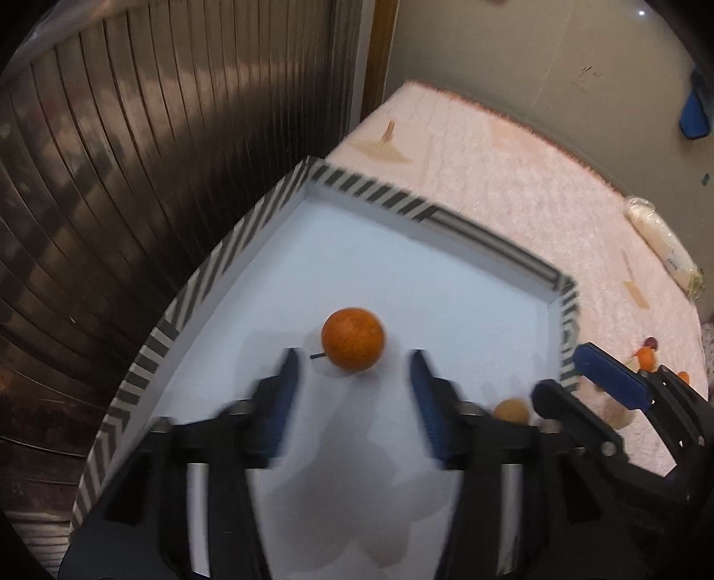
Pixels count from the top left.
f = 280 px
1. If you read the image row by row starting at the top edge, which of the brown fruit @ (353, 335) or the pink quilted bedcover @ (464, 158) comes up first?
A. the brown fruit B. the pink quilted bedcover
B. the pink quilted bedcover
2. If the camera faces along -z, as in OpenGL, which would have the smaller z coordinate, the pink quilted bedcover @ (464, 158) or the brown fruit @ (353, 335)?
A. the pink quilted bedcover B. the brown fruit
A. the pink quilted bedcover
3. A person faces the camera. To push the pink quilted bedcover @ (464, 158) toward the brown fruit @ (353, 335), which way should they slide it, their right or left?
A. right B. left
A. right
4. If the pink quilted bedcover @ (464, 158) is struck on the side facing away from the brown fruit @ (353, 335), which way does it get knocked from the camera's view, right or left?
A. left B. right
A. left
